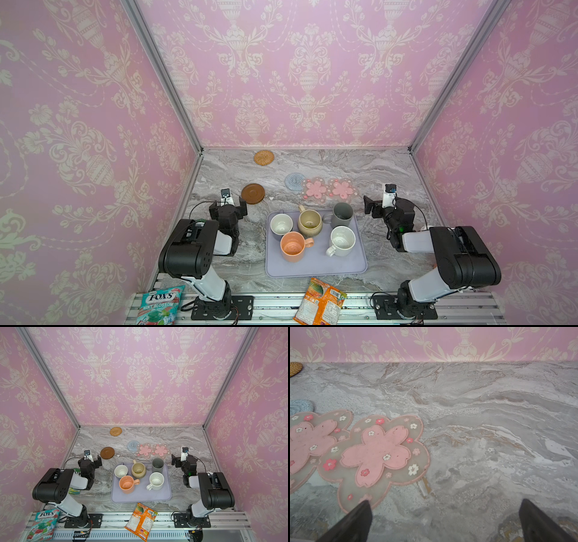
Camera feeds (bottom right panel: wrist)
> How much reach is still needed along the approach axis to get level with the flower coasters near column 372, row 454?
about 11.7cm
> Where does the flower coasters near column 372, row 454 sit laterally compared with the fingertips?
left 10.3cm
